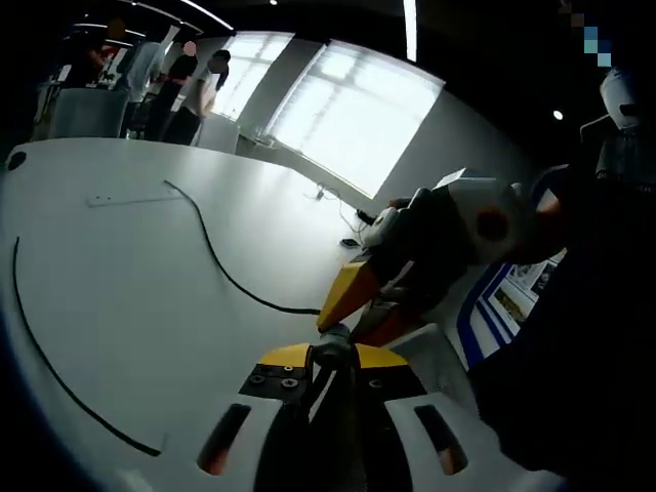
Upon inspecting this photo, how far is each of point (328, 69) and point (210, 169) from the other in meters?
2.56

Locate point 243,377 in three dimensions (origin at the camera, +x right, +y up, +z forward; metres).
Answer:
(-0.115, -0.169, 0.230)

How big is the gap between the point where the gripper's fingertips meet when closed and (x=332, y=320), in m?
0.02

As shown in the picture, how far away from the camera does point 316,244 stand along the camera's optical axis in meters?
0.76

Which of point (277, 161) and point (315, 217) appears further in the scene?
point (277, 161)

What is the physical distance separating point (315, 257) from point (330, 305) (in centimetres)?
53.2

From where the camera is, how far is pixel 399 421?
0.158ft

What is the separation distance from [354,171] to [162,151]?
204.8 centimetres

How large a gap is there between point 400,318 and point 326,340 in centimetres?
6.0

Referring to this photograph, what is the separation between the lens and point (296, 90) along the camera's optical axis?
2.41 meters

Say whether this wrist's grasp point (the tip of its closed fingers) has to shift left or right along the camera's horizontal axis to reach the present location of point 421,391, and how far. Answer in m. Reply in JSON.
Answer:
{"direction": "right", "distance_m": 0.031}

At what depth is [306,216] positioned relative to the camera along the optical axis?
977mm

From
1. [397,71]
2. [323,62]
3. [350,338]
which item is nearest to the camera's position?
[350,338]

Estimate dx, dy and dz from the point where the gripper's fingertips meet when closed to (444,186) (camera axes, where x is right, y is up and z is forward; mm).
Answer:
(84, 107, 32)

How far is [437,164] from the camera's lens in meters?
1.99

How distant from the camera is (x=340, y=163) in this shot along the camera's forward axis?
7.959 ft

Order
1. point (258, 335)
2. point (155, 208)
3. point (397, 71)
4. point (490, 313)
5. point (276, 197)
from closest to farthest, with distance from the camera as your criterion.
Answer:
point (258, 335) < point (155, 208) < point (276, 197) < point (490, 313) < point (397, 71)

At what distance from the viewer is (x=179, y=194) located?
505 millimetres

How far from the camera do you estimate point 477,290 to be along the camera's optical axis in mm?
1802

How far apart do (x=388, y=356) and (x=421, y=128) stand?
250.8cm

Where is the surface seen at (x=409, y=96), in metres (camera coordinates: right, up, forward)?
(0.917, 1.784, 1.974)

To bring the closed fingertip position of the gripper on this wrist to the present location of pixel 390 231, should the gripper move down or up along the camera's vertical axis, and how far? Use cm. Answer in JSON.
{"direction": "up", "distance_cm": 7.1}

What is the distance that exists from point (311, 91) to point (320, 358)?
123.25 inches

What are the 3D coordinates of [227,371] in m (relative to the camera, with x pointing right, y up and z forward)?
(-0.135, -0.159, 0.223)

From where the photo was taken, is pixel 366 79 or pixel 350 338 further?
pixel 366 79

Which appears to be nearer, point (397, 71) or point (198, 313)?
point (198, 313)

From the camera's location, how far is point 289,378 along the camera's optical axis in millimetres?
77
